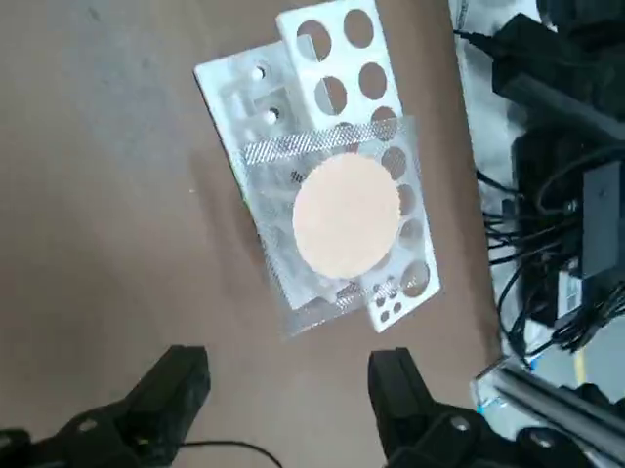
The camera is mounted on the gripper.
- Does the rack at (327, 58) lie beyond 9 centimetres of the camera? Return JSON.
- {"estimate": true}
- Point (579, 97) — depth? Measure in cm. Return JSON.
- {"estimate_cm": 39.9}
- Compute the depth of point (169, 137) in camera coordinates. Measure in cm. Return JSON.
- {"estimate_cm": 28.2}
